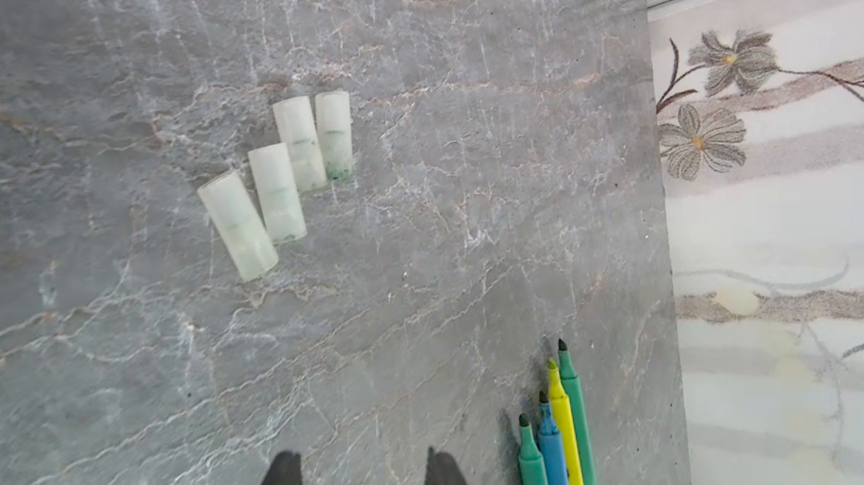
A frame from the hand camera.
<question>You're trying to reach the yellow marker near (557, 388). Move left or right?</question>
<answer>right</answer>
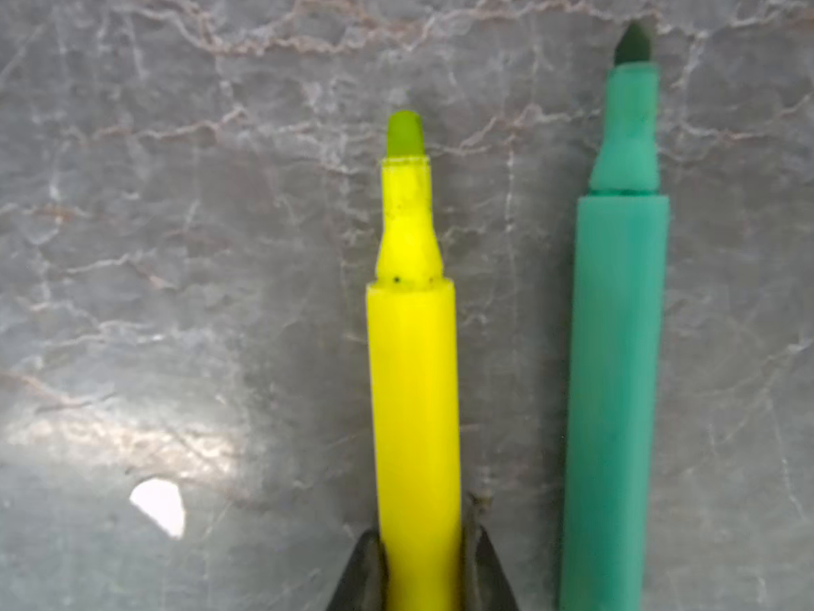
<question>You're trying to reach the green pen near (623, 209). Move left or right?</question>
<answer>right</answer>
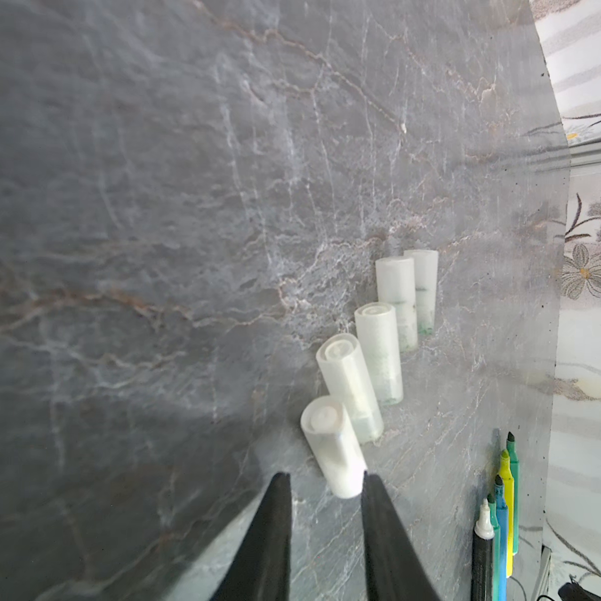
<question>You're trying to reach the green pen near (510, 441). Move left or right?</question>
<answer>right</answer>
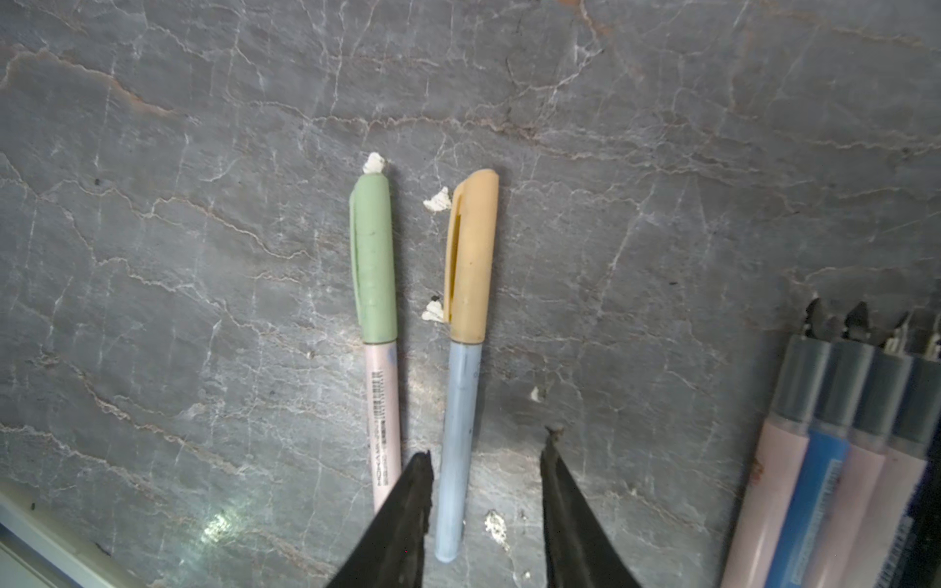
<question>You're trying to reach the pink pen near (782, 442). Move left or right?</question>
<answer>right</answer>
